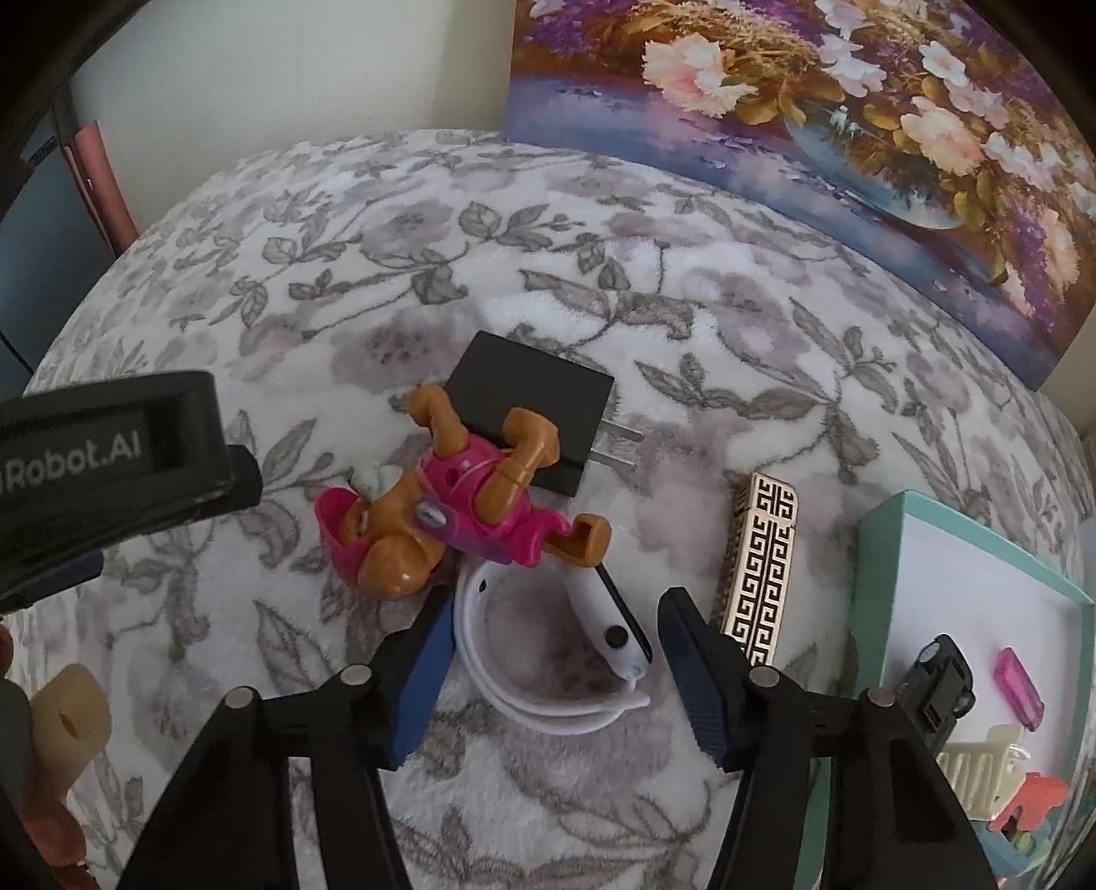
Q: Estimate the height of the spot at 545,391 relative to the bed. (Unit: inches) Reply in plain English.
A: Its height is 1 inch.
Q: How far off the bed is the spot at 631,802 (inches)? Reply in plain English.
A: Its height is 0 inches.
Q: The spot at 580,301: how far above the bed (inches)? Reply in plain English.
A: Its height is 0 inches.
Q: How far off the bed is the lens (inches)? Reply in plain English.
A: The camera is at 5 inches.
